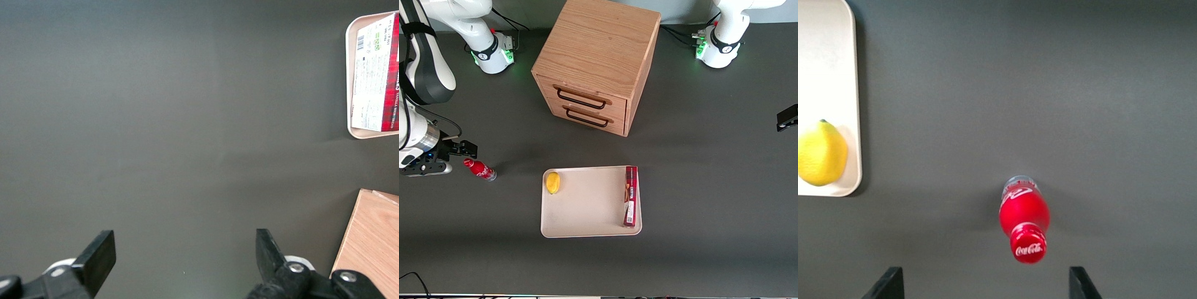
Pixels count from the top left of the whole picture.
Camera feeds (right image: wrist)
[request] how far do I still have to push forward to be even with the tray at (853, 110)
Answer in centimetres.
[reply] The tray at (853, 110) lies ahead of the gripper tips, along the gripper axis, by 24 cm.
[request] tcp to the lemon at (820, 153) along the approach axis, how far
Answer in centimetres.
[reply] Measured along the approach axis, the fingertips are short of the lemon at (820, 153) by 20 cm.
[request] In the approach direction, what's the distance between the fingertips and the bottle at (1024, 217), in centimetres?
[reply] The gripper's remaining advance to be level with the bottle at (1024, 217) is 9 cm.
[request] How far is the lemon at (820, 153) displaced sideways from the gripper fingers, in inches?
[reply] Taken left-right from the claw, the lemon at (820, 153) is located 8 in to the left.
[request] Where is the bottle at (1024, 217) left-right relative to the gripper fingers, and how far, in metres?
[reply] Measured sideways from the fingers, the position of the bottle at (1024, 217) is 0.03 m to the right.
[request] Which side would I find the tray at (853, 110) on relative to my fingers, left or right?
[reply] To line up with the tray at (853, 110), the gripper must shift left.
